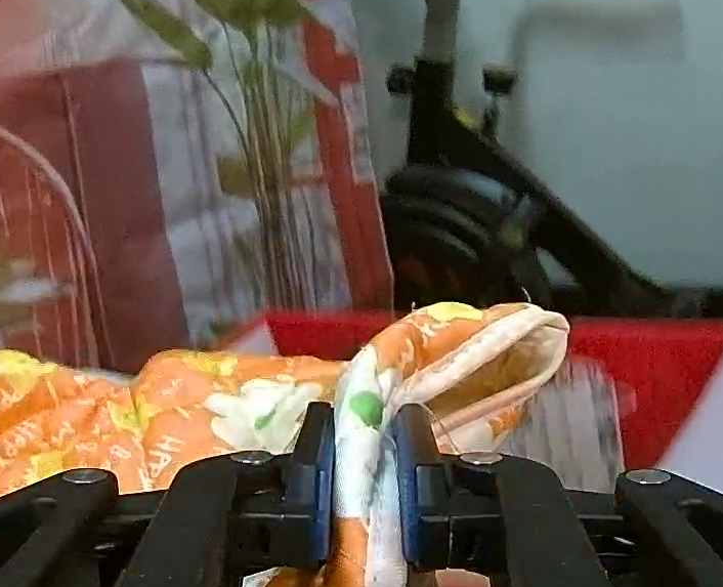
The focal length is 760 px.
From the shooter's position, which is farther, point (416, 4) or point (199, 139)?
point (416, 4)

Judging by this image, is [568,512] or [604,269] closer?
[568,512]

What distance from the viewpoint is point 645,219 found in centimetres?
132.2

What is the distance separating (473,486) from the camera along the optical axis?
0.101 metres

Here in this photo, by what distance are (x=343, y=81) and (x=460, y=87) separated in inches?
9.15

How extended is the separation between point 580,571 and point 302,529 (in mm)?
39

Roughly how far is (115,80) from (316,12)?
1.176 feet

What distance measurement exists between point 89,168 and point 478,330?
2.362ft

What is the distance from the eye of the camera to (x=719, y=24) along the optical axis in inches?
44.97

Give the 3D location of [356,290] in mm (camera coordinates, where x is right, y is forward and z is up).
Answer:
(-7, 1161, 5)

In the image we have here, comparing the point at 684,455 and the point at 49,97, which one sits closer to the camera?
the point at 684,455

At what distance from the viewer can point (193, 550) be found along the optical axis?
75 millimetres

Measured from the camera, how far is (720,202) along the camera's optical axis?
1.234 m

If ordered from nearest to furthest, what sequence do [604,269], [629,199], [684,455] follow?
[684,455] → [604,269] → [629,199]

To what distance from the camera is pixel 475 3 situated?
140.2cm

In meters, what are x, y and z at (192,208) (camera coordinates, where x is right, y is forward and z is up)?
(-0.207, 0.914, 0.102)

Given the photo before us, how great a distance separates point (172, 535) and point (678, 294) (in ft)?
3.148

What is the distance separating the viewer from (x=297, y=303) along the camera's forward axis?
1.074 meters

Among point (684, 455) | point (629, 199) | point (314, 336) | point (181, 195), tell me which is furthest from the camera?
point (629, 199)

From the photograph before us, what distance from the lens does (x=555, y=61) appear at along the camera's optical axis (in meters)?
1.340

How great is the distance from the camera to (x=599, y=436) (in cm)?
43.5

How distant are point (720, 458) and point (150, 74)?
2.427 feet

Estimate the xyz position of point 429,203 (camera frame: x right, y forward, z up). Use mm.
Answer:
(111, 1240, 146)
